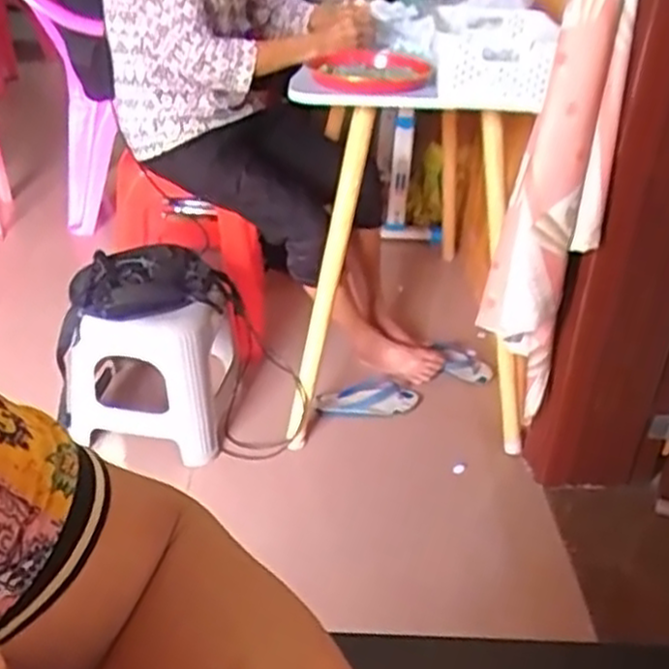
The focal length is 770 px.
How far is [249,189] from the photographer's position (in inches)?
60.97

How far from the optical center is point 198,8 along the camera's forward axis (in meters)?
1.408

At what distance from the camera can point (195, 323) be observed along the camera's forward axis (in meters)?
1.479

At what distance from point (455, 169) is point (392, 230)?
0.956ft

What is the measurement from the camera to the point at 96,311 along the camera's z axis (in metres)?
1.429

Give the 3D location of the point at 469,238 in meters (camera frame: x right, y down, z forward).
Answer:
(0.402, -0.286, 2.314)

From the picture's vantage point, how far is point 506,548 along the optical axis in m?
1.549

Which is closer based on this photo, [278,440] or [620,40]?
[620,40]

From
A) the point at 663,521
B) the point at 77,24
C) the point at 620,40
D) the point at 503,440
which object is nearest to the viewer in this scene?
the point at 620,40

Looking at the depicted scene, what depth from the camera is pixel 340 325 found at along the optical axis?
1.835m

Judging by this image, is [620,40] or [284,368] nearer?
[620,40]

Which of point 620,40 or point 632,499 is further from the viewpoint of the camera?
point 632,499

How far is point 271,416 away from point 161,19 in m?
0.811

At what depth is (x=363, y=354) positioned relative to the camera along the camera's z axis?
6.013 feet

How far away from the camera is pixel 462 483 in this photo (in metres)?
1.649

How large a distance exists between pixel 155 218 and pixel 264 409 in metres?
0.560

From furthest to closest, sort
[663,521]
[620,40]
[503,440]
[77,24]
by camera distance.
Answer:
[77,24]
[503,440]
[663,521]
[620,40]

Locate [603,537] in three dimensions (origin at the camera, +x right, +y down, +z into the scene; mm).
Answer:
(552, 417, 1588)

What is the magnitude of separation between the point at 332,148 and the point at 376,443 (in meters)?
0.698

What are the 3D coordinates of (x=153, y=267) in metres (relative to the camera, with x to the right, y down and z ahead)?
(-0.358, -0.132, 1.523)

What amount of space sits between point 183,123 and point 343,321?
58.1cm

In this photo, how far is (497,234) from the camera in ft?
4.894

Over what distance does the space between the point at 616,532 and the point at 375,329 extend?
2.281 feet
